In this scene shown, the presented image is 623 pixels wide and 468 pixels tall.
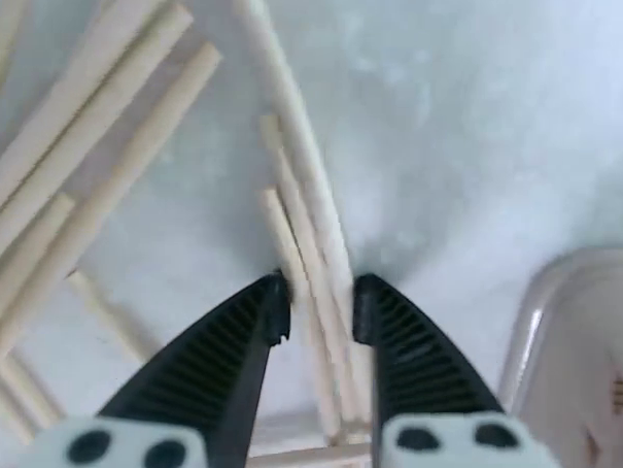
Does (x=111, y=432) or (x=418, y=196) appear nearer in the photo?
(x=111, y=432)

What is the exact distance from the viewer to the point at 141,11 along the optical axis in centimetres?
9.8

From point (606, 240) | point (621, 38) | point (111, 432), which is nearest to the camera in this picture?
point (111, 432)

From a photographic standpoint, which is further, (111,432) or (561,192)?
(561,192)

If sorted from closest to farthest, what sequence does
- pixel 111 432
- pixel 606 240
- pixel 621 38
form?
pixel 111 432 < pixel 621 38 < pixel 606 240

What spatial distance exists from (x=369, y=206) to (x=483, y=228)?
0.032 meters

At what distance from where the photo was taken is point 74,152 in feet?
0.372

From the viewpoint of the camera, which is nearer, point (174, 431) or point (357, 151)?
point (174, 431)

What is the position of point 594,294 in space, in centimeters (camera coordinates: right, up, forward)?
(7.9, -1.7, 13.2)

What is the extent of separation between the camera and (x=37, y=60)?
0.104 metres

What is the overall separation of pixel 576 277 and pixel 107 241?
132mm

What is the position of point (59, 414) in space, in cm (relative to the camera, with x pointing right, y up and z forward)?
(-8.9, -6.4, 16.6)

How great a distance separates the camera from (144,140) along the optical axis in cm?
11.4

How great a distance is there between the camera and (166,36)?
0.101 metres

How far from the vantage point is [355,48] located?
10.5cm

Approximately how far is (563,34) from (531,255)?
0.190 feet

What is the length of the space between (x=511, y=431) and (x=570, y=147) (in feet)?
0.236

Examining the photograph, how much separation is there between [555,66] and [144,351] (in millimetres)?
140

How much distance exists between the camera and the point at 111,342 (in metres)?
0.149

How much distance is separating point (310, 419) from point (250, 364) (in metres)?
0.074

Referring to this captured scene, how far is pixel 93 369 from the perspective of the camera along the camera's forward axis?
15.5 centimetres

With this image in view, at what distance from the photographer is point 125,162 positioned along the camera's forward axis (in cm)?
11.7

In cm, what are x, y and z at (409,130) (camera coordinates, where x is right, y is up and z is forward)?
(2.4, 2.5, 11.4)
